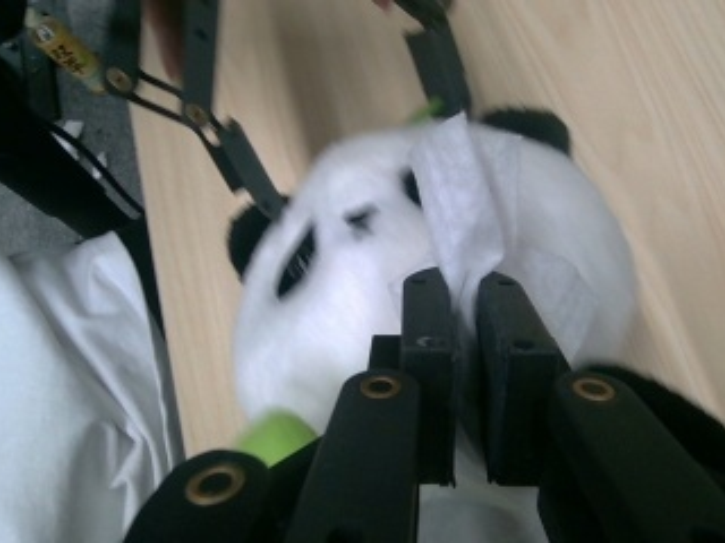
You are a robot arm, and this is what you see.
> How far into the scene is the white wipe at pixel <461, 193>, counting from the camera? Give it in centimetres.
10.0 cm
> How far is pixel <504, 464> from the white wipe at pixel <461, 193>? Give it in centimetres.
5.3 cm
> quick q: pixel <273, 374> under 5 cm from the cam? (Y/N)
N
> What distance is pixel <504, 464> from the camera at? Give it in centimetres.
7.3 cm
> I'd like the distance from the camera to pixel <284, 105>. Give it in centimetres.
27.3 cm
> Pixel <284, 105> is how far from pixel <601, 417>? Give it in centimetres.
25.0 cm
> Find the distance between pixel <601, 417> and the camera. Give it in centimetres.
5.9 cm
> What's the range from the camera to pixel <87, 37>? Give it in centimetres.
120.9 cm
